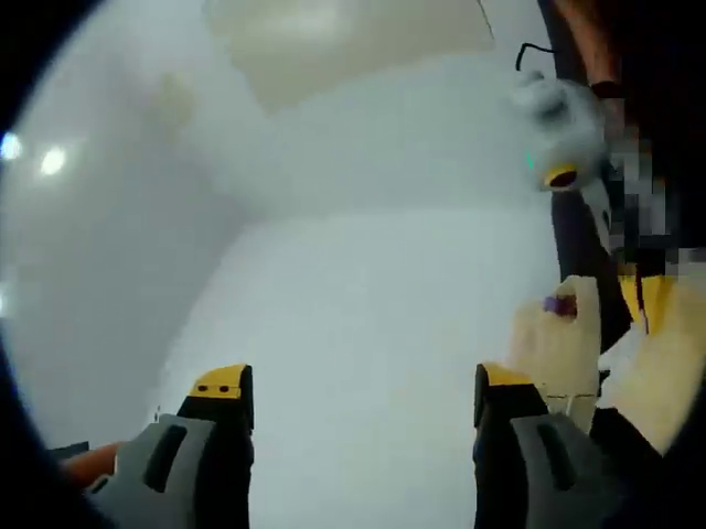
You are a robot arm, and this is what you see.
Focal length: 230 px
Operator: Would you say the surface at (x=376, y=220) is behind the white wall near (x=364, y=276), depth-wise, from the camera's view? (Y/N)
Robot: Y
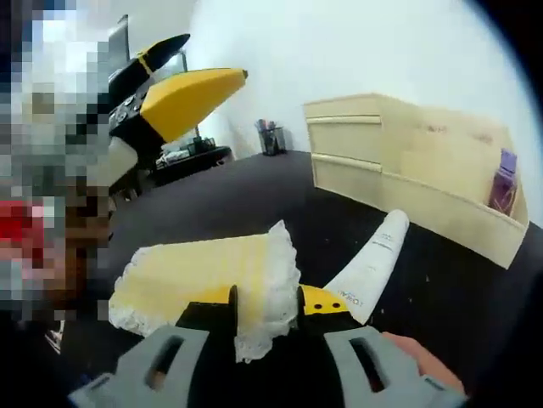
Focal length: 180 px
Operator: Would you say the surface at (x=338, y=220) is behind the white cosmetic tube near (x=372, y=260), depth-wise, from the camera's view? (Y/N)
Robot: Y
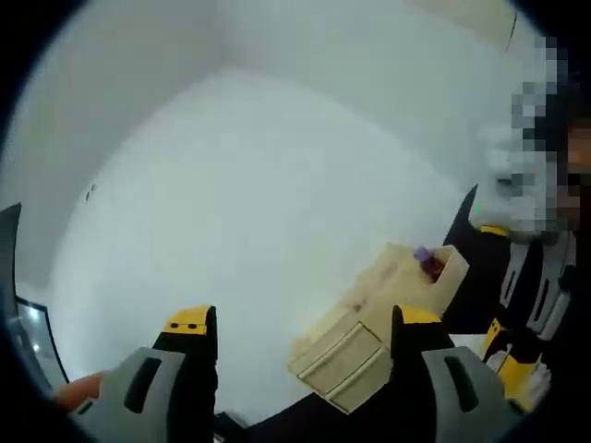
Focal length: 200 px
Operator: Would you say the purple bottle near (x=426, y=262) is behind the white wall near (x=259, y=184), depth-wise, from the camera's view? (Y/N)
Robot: N
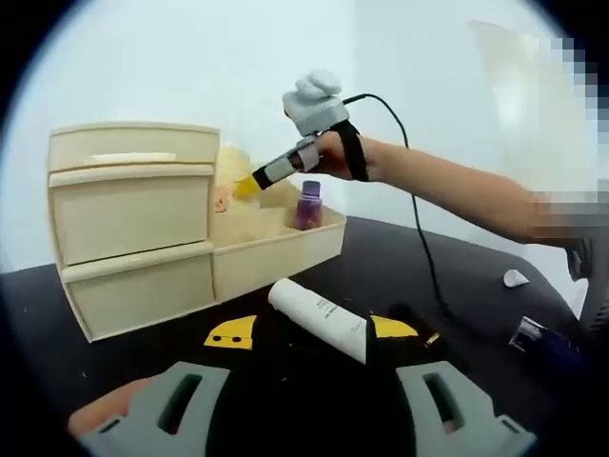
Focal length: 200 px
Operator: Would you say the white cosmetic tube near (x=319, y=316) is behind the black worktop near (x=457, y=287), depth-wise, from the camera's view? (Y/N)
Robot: N
